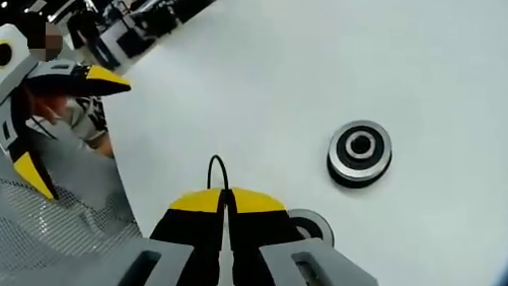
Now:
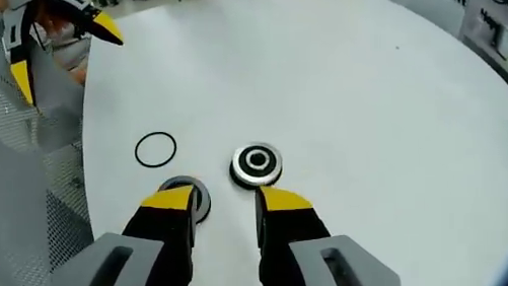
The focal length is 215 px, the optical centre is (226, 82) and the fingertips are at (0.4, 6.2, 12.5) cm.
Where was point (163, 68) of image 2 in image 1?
[188, 98]
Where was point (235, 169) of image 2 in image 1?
[338, 169]
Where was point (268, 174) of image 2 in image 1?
[379, 160]
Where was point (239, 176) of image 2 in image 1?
[346, 176]
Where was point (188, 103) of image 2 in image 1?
[237, 120]
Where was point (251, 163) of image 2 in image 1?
[356, 153]
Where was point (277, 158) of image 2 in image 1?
[382, 134]
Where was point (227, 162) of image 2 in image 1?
[323, 164]
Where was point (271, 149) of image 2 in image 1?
[370, 125]
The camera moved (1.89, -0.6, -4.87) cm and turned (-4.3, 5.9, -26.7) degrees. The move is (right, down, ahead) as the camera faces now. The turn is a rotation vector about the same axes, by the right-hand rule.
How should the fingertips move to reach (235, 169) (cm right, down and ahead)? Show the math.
In image 1: (338, 169)
Lens distortion: too large to triangulate
Depth ~ 16.1 cm
Right of the camera ~ 0.7 cm
Down from the camera ~ 6.9 cm
Offset = (right, down, depth) - fingertips = (0.7, 6.9, 16.1) - (0.4, 6.2, 12.5) = (0.3, 0.7, 3.6) cm
Would the fingertips close on that exact spot? no
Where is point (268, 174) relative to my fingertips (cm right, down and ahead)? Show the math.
In image 1: (379, 160)
Lens distortion: too large to triangulate
Depth ~ 15.6 cm
Right of the camera ~ 3.3 cm
Down from the camera ~ 7.3 cm
Offset = (right, down, depth) - fingertips = (3.3, 7.3, 15.6) - (0.4, 6.2, 12.5) = (2.9, 1.1, 3.1) cm
Would the fingertips close on that exact spot? no
